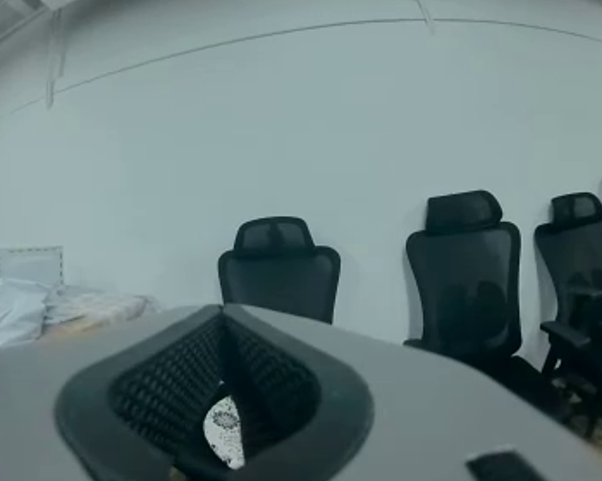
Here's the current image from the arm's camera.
1. How far back from the lens is the chair at (277, 263), in centimetres?
112.5 centimetres
2. Judging from the image, how far is point (18, 234) from the chair at (277, 263), in centimetres?
192.6 centimetres
3. Quick one: depth of point (16, 225), in centimetres?
120.8 centimetres
